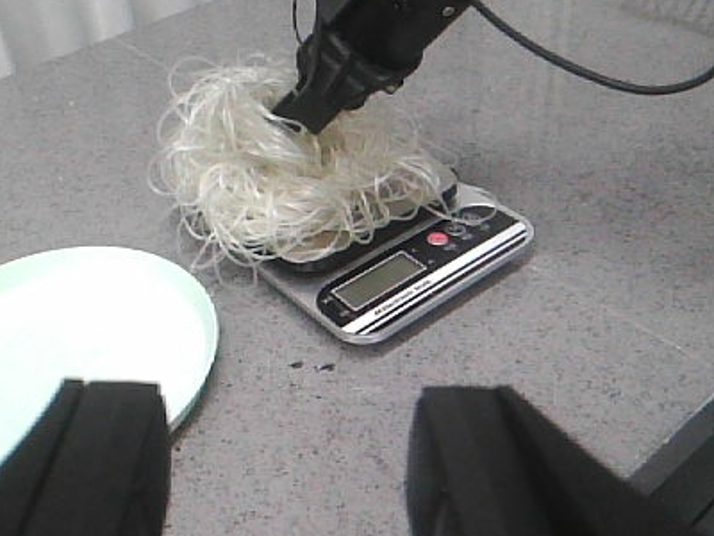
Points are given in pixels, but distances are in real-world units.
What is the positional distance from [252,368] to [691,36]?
20.17 inches

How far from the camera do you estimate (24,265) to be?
20.71 inches

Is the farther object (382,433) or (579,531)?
(382,433)

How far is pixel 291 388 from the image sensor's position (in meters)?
0.463

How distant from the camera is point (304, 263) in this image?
49.0 cm

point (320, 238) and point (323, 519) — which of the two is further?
point (320, 238)

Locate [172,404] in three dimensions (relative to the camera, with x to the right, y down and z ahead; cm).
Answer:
(-9.3, 6.9, 44.0)

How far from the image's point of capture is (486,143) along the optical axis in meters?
0.648

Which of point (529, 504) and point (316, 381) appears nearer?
point (529, 504)

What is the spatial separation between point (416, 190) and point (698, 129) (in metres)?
0.240

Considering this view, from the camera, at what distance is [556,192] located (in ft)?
1.951

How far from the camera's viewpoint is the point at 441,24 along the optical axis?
43.6 centimetres

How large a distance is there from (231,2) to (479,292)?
51.1 centimetres

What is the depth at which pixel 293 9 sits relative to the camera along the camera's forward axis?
0.863 metres

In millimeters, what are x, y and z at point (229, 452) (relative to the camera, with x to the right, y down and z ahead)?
(-63, 91, 432)

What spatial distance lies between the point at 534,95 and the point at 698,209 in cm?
17.8

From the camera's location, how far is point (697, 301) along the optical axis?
505mm
